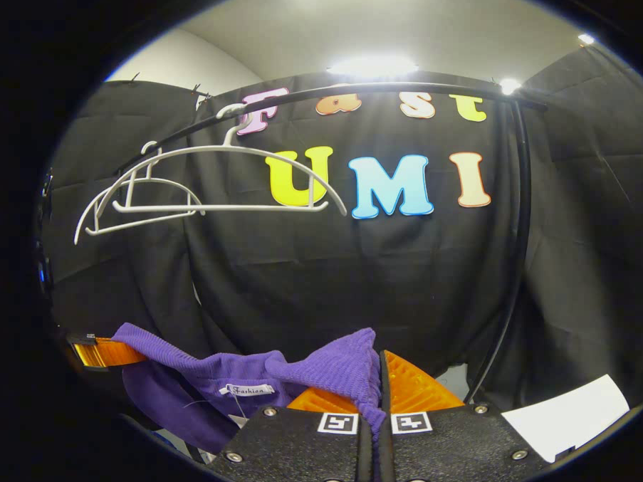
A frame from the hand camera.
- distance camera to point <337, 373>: 9 centimetres
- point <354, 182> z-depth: 102 centimetres
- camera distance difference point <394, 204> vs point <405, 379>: 89 centimetres
